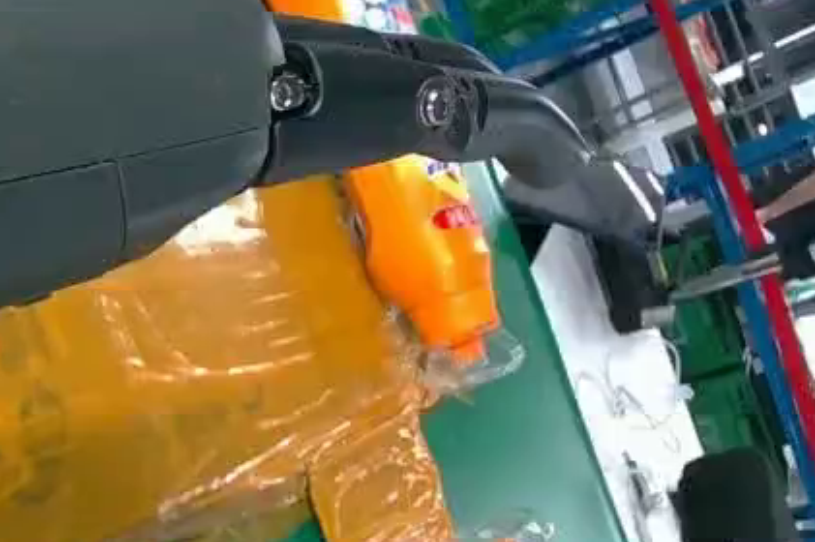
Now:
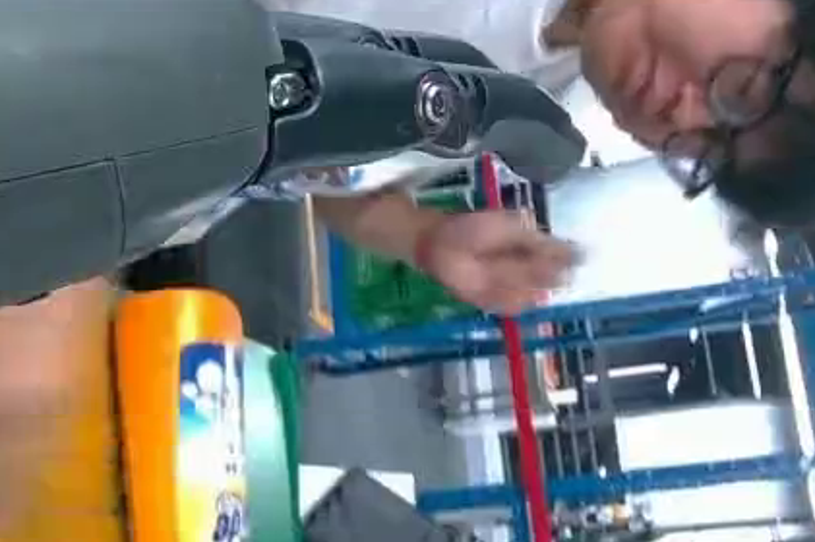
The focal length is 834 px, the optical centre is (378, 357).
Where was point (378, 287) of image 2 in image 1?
[499, 1]
